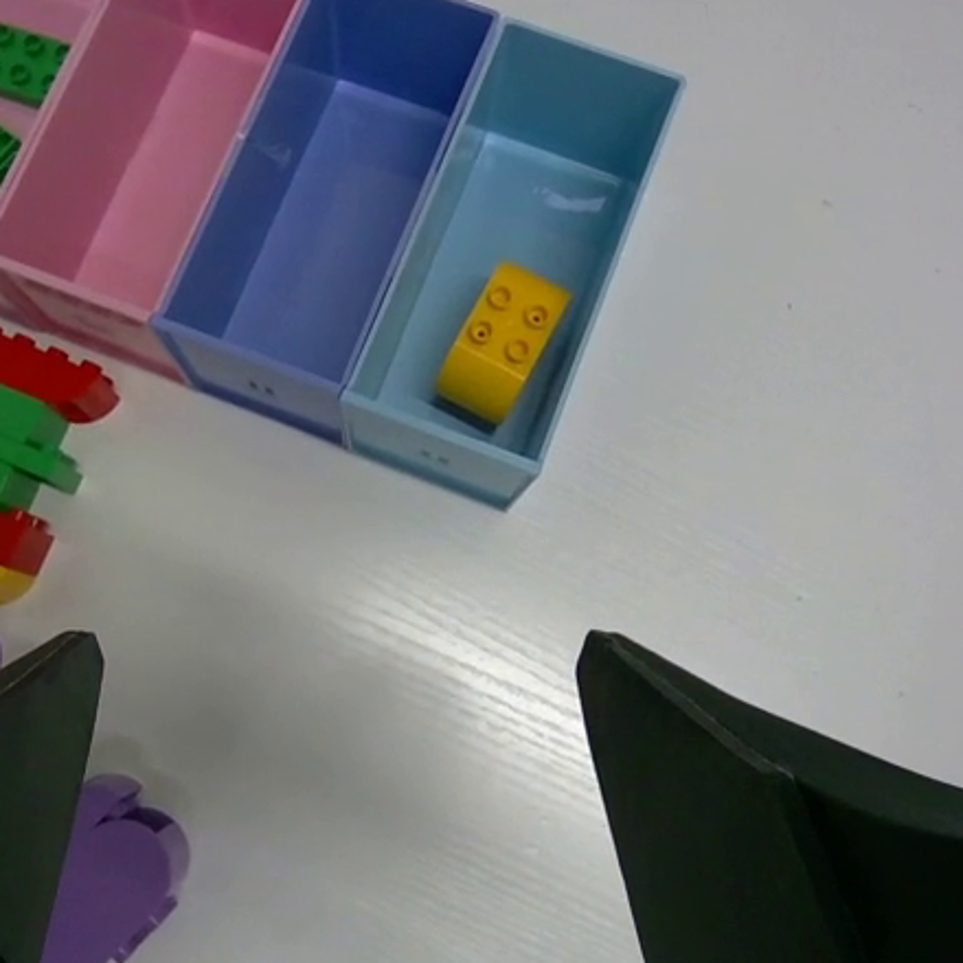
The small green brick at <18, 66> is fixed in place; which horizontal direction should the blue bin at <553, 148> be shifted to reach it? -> left
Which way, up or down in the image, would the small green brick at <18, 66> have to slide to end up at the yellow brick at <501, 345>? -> down
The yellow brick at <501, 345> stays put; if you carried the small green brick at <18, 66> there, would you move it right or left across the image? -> right
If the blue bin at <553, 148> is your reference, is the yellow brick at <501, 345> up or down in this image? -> down
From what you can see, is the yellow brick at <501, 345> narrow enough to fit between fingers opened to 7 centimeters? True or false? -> True
